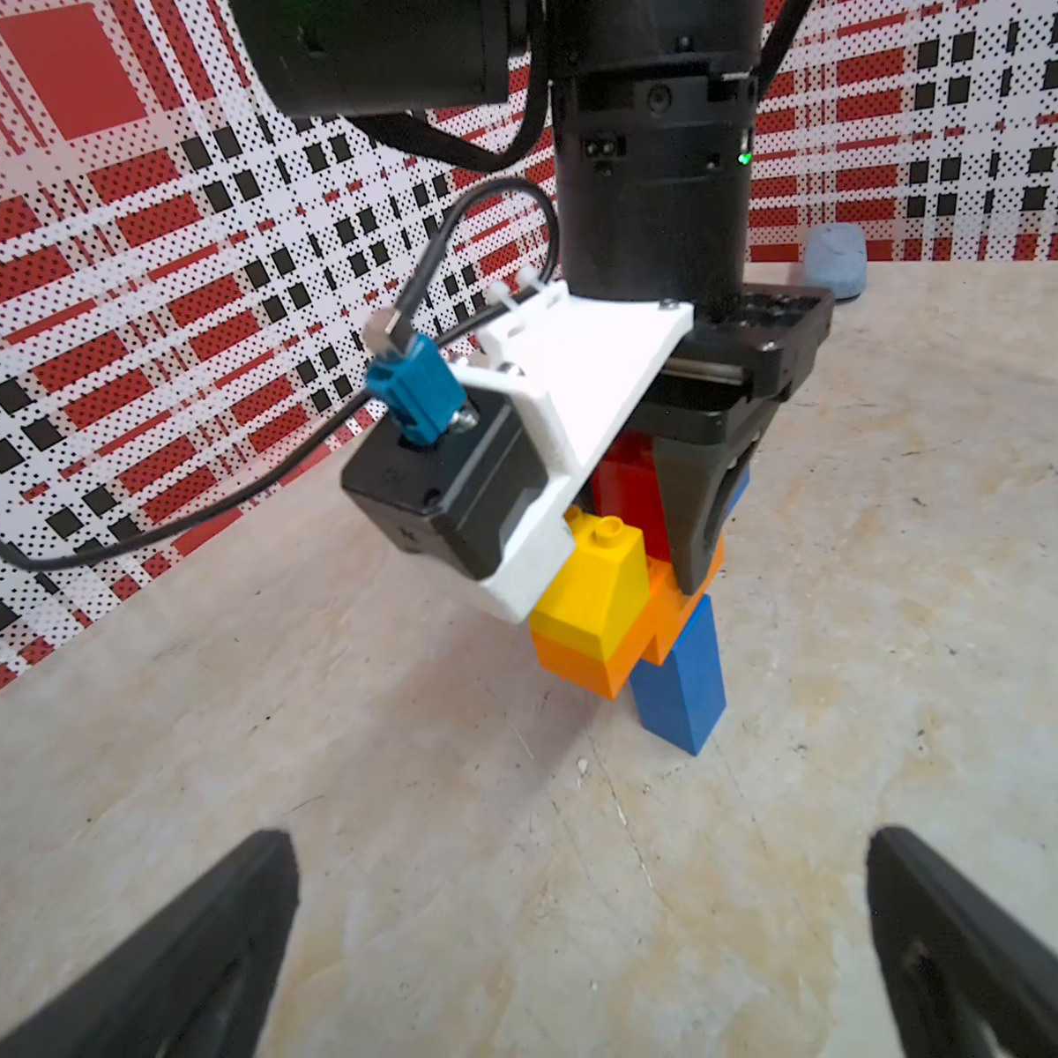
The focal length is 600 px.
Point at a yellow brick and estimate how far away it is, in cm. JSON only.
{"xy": [592, 604], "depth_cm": 18.5}
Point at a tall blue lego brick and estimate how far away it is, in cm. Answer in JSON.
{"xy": [680, 689], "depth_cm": 26.2}
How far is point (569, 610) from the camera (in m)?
0.187
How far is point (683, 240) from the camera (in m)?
0.159
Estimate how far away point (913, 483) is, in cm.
38.7
